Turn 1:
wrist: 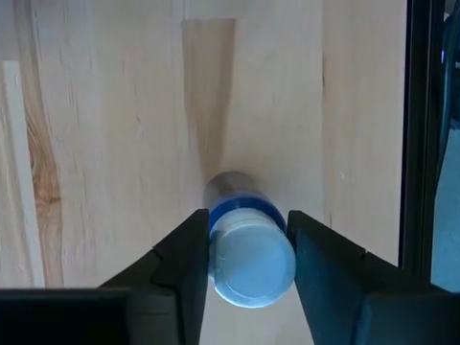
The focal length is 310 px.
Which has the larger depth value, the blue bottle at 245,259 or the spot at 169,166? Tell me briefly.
Probably the spot at 169,166.

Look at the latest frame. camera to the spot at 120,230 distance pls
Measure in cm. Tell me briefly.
18.9 cm, roughly.

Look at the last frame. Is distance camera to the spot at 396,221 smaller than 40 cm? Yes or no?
yes

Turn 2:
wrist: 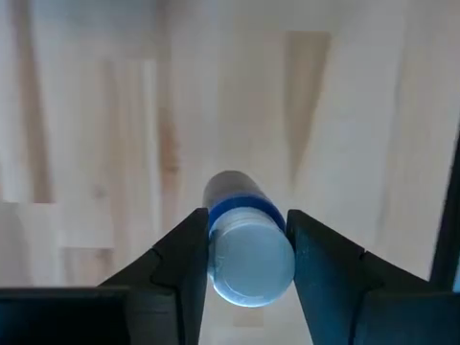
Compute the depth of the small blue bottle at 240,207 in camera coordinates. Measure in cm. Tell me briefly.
Looks like 10.9 cm.

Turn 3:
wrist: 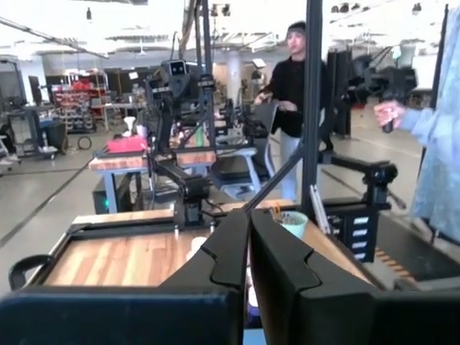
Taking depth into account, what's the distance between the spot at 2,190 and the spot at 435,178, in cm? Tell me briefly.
Best guess: 476.4 cm.

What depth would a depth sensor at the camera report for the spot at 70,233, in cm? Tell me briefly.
Close to 89.7 cm.

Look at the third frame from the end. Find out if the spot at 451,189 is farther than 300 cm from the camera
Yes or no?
no

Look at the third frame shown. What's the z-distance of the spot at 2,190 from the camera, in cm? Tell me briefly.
Its depth is about 387.7 cm.

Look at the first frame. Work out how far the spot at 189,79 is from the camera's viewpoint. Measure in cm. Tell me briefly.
The depth is 18.2 cm.

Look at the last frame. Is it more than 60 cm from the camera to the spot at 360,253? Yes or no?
yes

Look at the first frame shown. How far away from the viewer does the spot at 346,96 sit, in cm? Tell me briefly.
That's 19.1 cm.

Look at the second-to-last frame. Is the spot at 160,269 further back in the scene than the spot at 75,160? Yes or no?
no

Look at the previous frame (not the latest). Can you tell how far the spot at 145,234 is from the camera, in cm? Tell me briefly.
I'd estimate 25.6 cm.

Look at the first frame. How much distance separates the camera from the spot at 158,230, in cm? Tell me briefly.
Estimated at 19.1 cm.

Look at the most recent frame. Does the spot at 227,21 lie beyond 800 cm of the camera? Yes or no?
no

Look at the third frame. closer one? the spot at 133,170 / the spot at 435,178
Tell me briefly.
Looks like the spot at 133,170.

